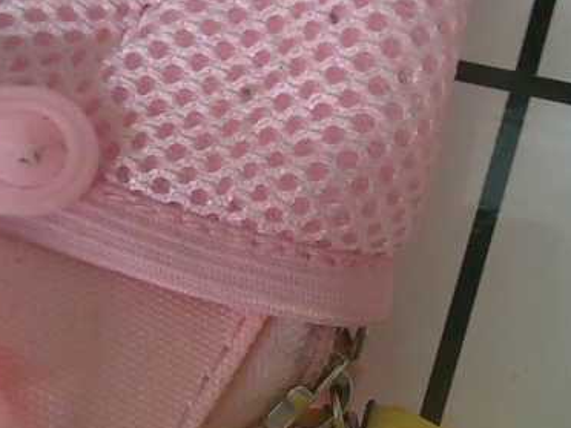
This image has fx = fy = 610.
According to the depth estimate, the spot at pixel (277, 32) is 7.7 cm from the camera.
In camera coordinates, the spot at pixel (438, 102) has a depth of 8.0 cm.
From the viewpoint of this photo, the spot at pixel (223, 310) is 7.5 cm away.
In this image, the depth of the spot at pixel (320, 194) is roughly 7.4 cm.
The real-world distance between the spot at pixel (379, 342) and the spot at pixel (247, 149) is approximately 5.1 cm.
